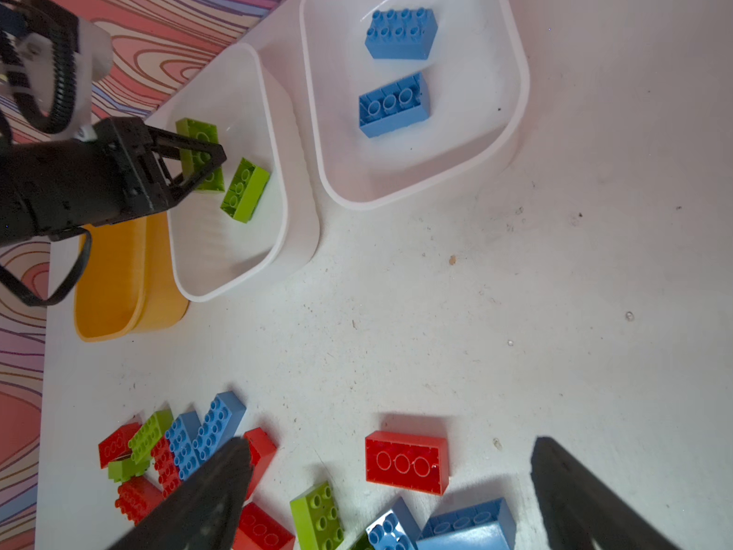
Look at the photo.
Query: Swiping on a touchscreen showing this image from the blue bricks straight over to the green brick at pixel 197,133, would the swipe go right or left?
A. right
B. left
Result: B.
Query: Seen from the camera, in which direction would pushing the blue bricks sideways first bring it nearer to the green brick at pixel 197,133: left or right?
A. left
B. right
Result: A.
